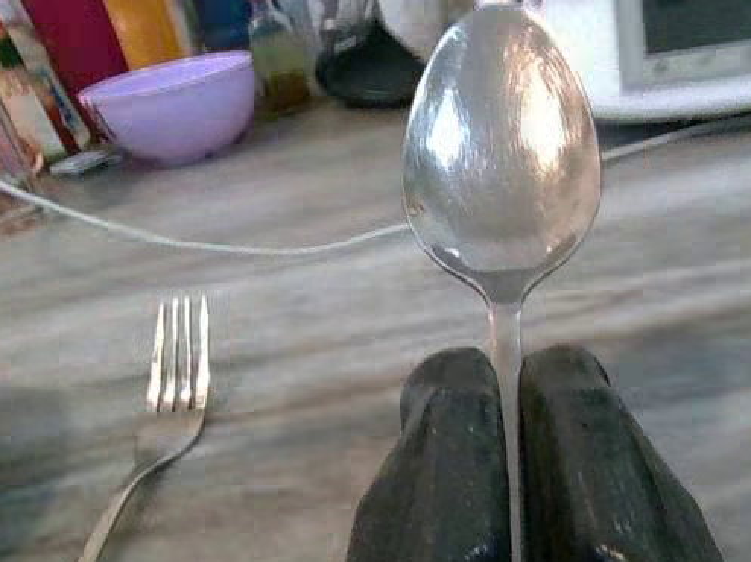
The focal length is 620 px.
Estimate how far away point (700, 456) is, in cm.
15.5
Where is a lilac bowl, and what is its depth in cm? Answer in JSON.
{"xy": [172, 113], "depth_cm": 45.7}
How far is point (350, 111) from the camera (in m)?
0.56
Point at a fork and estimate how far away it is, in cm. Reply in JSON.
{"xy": [169, 430], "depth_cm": 19.8}
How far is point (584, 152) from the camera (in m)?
0.12
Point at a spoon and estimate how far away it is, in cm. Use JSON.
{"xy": [500, 184], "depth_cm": 11.9}
